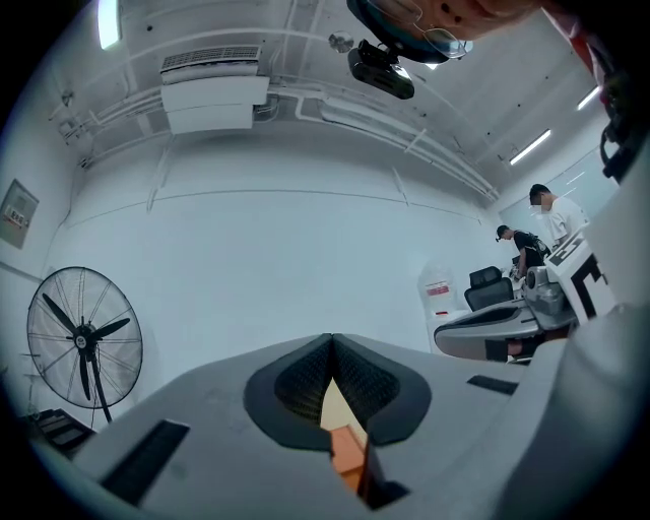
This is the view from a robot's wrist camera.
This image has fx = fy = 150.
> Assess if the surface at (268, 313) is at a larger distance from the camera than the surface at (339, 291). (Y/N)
N
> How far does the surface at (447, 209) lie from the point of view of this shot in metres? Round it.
2.0
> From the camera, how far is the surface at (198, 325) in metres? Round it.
0.7
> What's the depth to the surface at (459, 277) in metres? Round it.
1.6
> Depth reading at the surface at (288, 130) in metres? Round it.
1.5
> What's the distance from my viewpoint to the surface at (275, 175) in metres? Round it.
1.2
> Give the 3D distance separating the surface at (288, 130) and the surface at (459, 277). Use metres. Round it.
2.8
